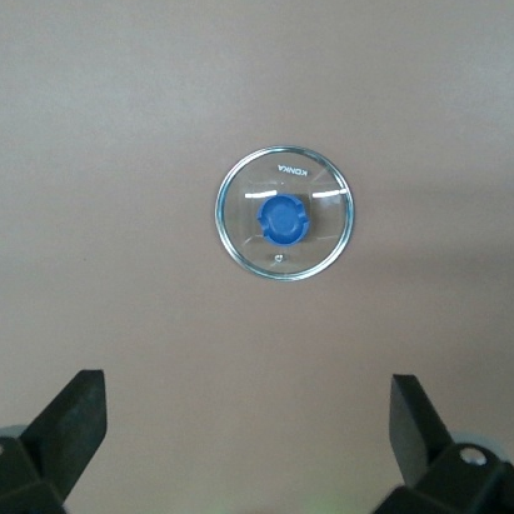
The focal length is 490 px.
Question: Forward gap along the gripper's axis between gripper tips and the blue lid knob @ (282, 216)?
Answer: Approximately 40.4 centimetres

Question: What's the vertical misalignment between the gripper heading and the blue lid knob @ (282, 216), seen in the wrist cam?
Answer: Up 3.0 centimetres

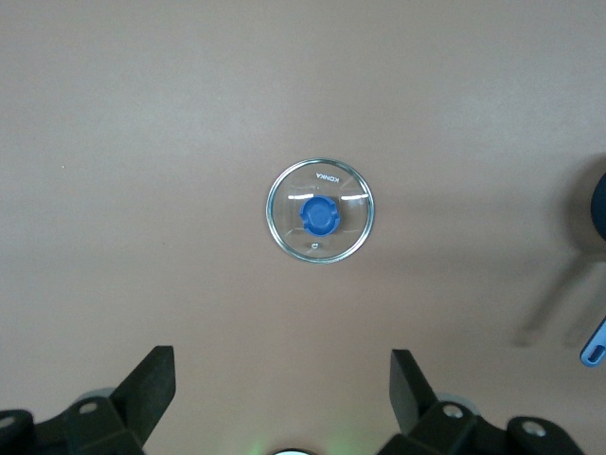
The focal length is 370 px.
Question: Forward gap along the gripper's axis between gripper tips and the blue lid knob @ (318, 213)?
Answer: Approximately 39.0 centimetres

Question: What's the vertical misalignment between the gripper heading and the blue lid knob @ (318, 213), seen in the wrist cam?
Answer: Up 5.5 centimetres

